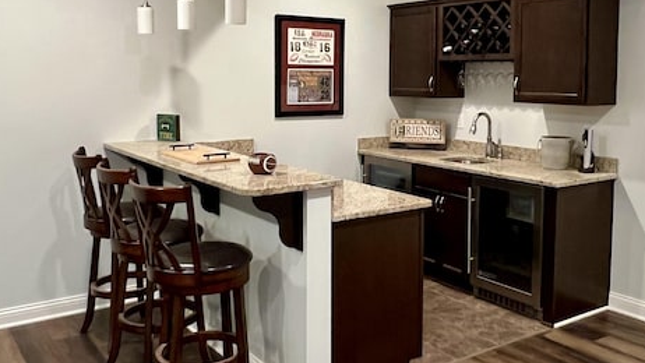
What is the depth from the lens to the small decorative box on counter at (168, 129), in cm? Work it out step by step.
Opposite edges: (168, 113), (168, 141)
Actual size across the view ≈ 18.4 cm
Size in pixels = 141 − 113 = 28 px
Focal length ≈ 640 px
Distance = focal length × actual size / size in pixels = 640 × 18.4 / 28 = 420.6 cm
